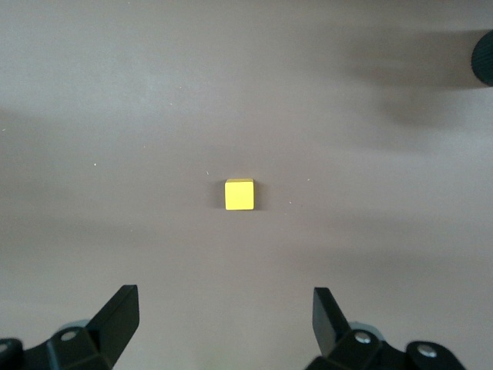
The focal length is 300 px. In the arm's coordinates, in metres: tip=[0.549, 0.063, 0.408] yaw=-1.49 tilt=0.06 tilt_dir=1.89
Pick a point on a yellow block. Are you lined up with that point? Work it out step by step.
Yellow block: at (239, 189)
Spot straight below the gripper: (251, 193)
Gap right in the picture ~ -0.021 m
Gap up in the picture ~ 0.008 m
Picture right, in the arm's axes = (cos(yaw), sin(yaw)) = (cos(-1.49), sin(-1.49)) = (0.081, -0.997)
Picture up, in the arm's axes = (-sin(yaw), cos(yaw)) = (0.997, 0.081)
Move = gap right * picture right + gap up * picture up = -0.021 * (0.081, -0.997) + 0.008 * (0.997, 0.081) = (0.006, 0.022) m
Target = tip + move = (0.549, 0.063) + (0.006, 0.022) = (0.555, 0.085) m
Length of the move = sqrt(0.006**2 + 0.022**2) = 0.023 m
Lined up (within 0.02 m)? 0.023 >= 0.02, so no
